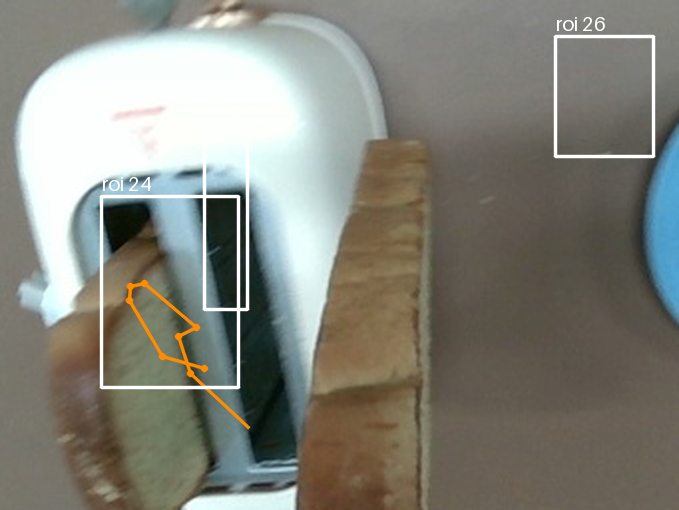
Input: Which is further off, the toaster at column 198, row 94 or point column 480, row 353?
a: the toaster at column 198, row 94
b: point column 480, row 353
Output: b
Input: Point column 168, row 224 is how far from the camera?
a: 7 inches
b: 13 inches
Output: b
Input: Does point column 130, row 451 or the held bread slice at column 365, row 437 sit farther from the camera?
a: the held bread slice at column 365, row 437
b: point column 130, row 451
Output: b
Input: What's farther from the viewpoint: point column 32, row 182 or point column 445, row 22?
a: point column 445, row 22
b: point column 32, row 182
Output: a
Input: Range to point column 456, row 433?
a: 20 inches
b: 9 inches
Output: a
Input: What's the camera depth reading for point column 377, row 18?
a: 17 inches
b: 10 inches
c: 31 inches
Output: a
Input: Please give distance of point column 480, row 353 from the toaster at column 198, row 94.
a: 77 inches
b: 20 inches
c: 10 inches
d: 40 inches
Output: c
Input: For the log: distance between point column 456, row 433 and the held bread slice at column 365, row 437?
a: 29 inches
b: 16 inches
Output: b
